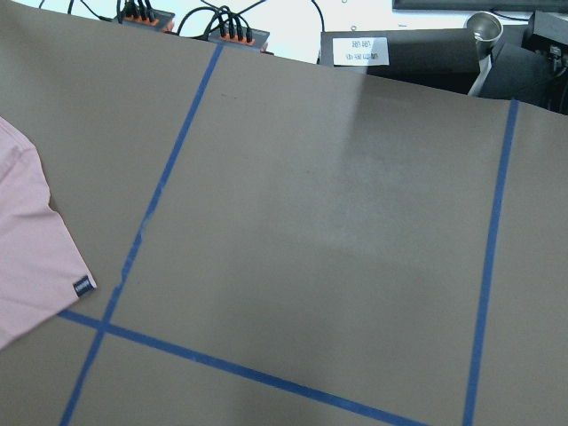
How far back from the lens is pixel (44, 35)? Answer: 24.0 in.
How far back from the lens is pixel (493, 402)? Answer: 16.4 in.
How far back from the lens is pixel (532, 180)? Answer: 19.3 in.
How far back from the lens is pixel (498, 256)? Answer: 18.3 in.
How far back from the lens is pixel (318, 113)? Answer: 21.2 in.
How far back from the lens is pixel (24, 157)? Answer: 21.3 in.
